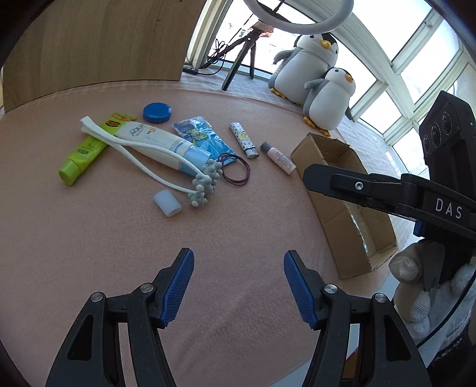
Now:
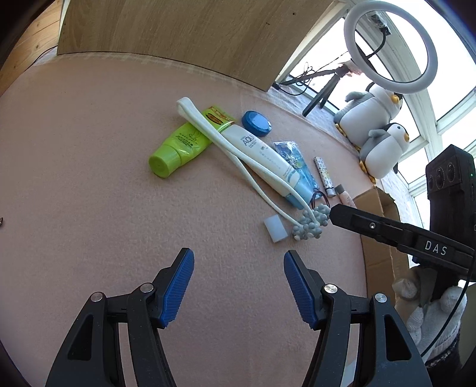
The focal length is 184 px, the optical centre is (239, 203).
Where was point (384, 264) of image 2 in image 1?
[341, 216]
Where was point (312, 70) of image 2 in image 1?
[224, 44]
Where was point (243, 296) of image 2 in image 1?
[139, 273]
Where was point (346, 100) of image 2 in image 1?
[274, 62]
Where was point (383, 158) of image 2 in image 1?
[327, 106]
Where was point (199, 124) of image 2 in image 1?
[94, 134]
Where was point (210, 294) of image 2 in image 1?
[109, 273]
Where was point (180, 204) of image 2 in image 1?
[83, 202]
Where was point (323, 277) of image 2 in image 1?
[247, 246]
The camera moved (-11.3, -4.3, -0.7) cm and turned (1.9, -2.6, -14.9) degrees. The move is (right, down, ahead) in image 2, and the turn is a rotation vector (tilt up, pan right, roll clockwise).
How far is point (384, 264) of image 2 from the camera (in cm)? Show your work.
In image 1: (341, 216)
Lens distortion: too large to triangulate
Estimated depth ≈ 24.4 cm
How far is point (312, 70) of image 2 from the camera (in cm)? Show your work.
In image 1: (224, 44)
Lens distortion: too large to triangulate
Estimated depth ≈ 37.7 cm
